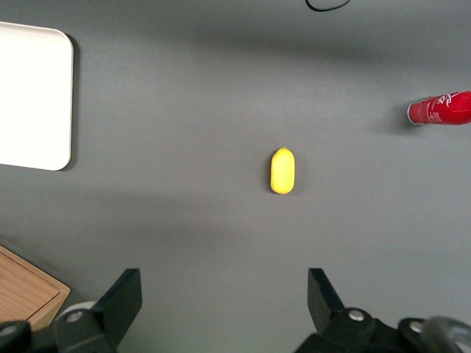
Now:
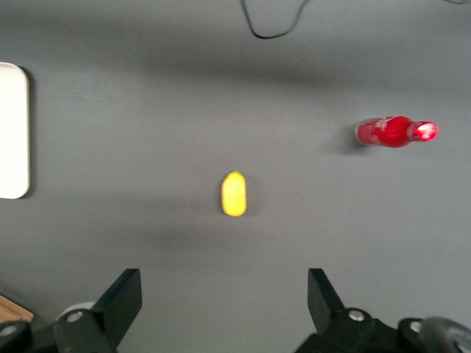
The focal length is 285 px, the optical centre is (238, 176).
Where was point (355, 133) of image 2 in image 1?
[407, 112]
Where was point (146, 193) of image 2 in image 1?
[190, 168]
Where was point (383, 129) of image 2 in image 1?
[447, 104]
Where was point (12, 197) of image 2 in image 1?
[53, 169]
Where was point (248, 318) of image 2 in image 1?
[287, 298]
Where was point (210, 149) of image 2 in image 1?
[258, 125]
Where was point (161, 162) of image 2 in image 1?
[207, 137]
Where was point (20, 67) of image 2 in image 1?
[66, 34]
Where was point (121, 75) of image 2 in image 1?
[169, 45]
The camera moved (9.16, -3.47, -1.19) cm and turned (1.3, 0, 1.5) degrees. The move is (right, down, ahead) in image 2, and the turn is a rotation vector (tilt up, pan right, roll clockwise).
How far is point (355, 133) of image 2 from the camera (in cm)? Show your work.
In image 1: (407, 112)
Lens distortion: small
Corrected for the turn = (407, 112) rotated by (-1.3, 0, -1.5) degrees = (405, 114)
Shift in x = 405 − 355 = 50 px
Pixels from centre = 405 − 238 = 167 px
Depth = (focal length × move right − pixels from centre × move ahead) / shift = (285 × 9.16 − 167 × (-1.19)) / 50 = (2610.6 − (-198.73)) / 50 = 2809.33 / 50 = 56.2 cm
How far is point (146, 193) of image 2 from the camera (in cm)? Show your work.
In image 1: (190, 168)
Lens distortion: small
Corrected for the turn = (190, 168) rotated by (-1.3, 0, -1.5) degrees = (190, 176)
Shift in x = 190 − 146 = 44 px
Pixels from centre = 190 − 238 = -48 px
Depth = (focal length × move right − pixels from centre × move ahead) / shift = (285 × 9.16 − (-48) × (-1.19)) / 44 = (2610.6 − 57.12) / 44 = 2553.48 / 44 = 58.0 cm
